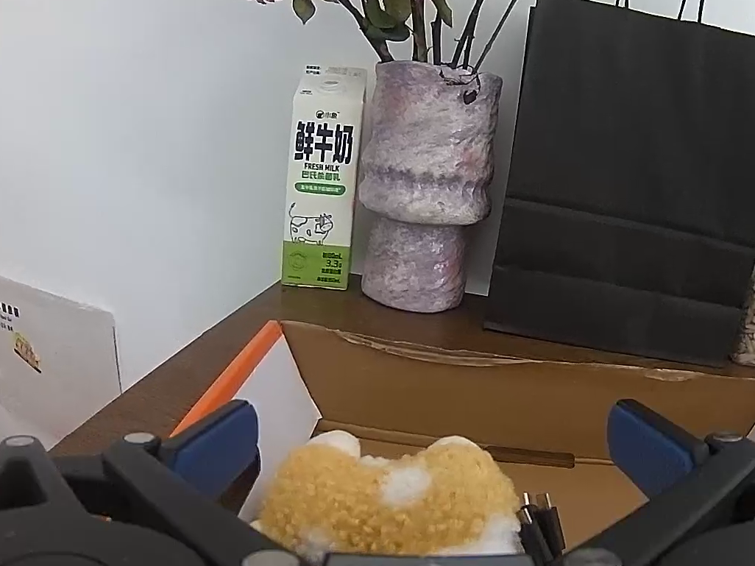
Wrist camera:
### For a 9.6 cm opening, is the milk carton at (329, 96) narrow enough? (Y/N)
Y

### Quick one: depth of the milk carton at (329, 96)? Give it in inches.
From the lens, the milk carton at (329, 96) is about 20.8 in away.

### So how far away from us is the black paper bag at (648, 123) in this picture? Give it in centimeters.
Along the camera's viewing axis, the black paper bag at (648, 123) is 46.7 cm out.

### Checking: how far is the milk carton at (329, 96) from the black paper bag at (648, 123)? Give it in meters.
Measured in 3D, the distance from the milk carton at (329, 96) to the black paper bag at (648, 123) is 0.311 m.

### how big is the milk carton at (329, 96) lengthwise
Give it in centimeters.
From one end to the other, the milk carton at (329, 96) is roughly 23.3 cm.

